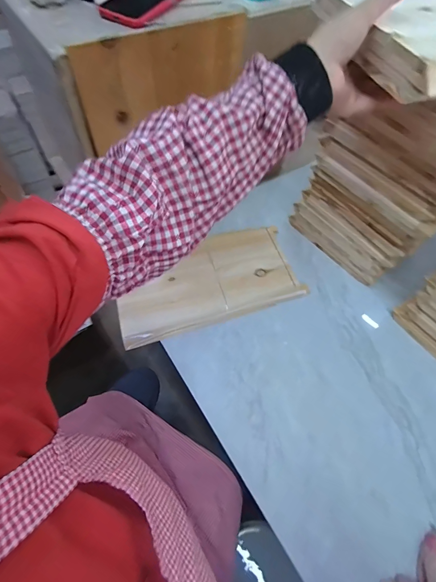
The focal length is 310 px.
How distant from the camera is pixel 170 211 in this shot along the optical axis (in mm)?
262

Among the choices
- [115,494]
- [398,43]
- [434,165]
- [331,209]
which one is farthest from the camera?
[331,209]

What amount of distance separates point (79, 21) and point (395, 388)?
784mm

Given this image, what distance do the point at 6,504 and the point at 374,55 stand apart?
18.81 inches

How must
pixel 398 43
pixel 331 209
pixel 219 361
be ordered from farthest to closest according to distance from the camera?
pixel 331 209 → pixel 219 361 → pixel 398 43

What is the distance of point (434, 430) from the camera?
51.4 cm

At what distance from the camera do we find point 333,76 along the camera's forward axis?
12.30 inches

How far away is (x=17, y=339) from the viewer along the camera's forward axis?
0.568 feet

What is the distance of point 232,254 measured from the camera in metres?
0.66

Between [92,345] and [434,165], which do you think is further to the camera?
[92,345]

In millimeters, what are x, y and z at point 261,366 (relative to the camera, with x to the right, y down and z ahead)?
(78, 137, 564)

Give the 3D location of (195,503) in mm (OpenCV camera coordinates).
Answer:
(-43, 389, 573)

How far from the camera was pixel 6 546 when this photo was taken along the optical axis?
15.4 cm

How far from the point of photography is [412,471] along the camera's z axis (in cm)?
48.1

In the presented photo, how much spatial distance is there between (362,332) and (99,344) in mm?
1011

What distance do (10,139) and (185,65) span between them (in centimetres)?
109.5

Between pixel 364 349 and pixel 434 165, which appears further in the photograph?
pixel 364 349

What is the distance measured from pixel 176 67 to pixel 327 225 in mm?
403

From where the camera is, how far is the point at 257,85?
0.28 m

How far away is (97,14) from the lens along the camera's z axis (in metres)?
0.48

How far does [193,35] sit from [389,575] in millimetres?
797

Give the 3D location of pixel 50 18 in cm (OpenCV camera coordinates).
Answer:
(-24.3, -39.4, 44.4)
